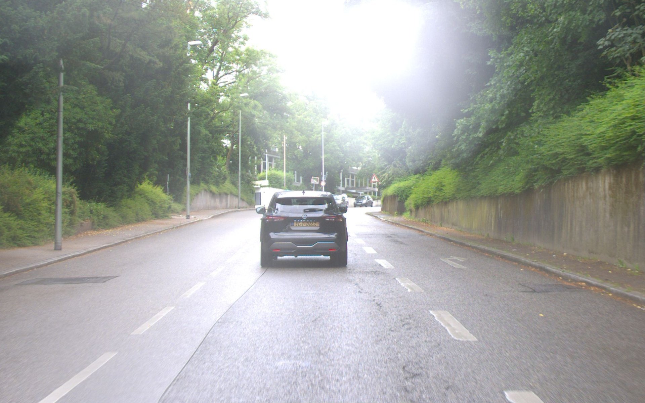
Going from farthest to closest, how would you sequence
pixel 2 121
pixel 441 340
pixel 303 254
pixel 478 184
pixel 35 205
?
pixel 478 184 → pixel 35 205 → pixel 2 121 → pixel 303 254 → pixel 441 340

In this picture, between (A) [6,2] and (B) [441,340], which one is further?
(A) [6,2]

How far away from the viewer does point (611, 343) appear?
12.2 metres

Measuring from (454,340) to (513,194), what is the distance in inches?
888

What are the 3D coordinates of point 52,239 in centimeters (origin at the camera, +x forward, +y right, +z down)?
(3643, -848, 133)

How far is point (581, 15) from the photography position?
23.8 metres

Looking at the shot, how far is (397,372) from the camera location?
1005 centimetres

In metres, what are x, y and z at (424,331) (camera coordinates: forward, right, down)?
(13.02, 1.18, 1.51)

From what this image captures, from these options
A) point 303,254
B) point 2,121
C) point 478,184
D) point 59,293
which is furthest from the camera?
point 478,184

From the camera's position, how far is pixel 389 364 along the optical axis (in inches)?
417

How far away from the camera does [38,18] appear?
28976 mm

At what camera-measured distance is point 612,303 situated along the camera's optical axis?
16.8 metres

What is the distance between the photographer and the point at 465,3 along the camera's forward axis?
31.4 m

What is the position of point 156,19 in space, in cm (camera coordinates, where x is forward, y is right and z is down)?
(4355, -621, -668)

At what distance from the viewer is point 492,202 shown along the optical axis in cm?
4004

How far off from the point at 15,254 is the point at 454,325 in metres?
19.6

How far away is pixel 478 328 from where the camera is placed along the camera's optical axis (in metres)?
13.4

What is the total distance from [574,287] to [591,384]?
10.5m

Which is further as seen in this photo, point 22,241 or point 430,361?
point 22,241

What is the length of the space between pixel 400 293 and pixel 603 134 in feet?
22.0

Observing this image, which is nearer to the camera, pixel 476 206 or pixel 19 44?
pixel 19 44

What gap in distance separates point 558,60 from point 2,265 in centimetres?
1447

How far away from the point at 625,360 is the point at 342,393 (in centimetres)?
343
